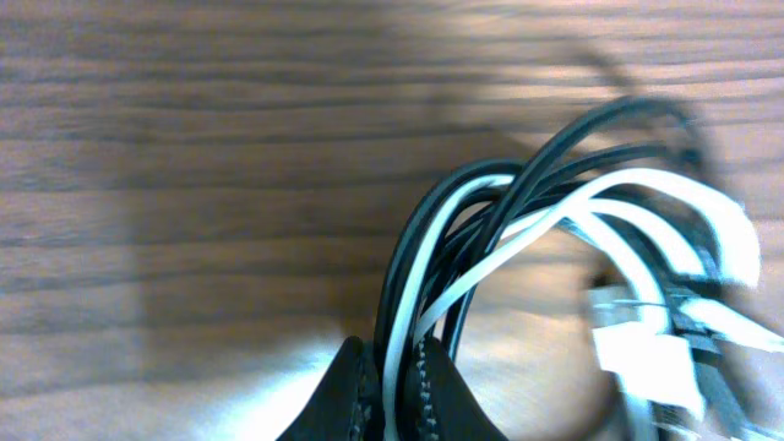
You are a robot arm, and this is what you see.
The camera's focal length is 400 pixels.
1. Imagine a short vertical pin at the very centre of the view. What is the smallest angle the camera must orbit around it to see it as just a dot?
roughly 15 deg
